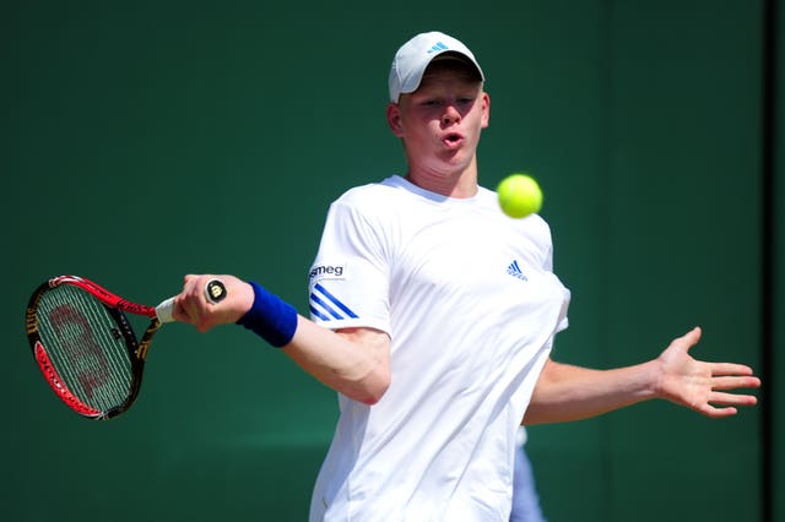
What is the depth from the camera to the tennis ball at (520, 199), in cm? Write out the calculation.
Edges: (497, 196), (543, 196)
Real size across the line of sight ≈ 10.5 cm
Size in pixels = 543 - 497 = 46 px
Focal length ≈ 2560 px
Depth = focal length * real size / size in pixels = 2560 * 10.5 / 46 = 584.3 cm
